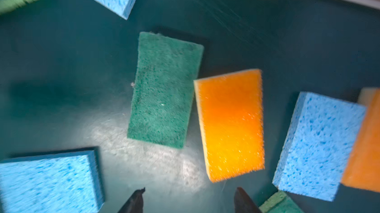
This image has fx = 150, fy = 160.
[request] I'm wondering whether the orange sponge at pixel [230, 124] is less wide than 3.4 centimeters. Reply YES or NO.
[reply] NO
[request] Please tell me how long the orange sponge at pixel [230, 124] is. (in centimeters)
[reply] 11.5 centimeters
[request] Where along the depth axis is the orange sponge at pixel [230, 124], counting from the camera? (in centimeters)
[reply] 17.5 centimeters
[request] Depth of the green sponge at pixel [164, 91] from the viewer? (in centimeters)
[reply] 17.5 centimeters
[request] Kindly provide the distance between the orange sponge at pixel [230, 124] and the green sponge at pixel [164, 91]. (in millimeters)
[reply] 83 millimeters
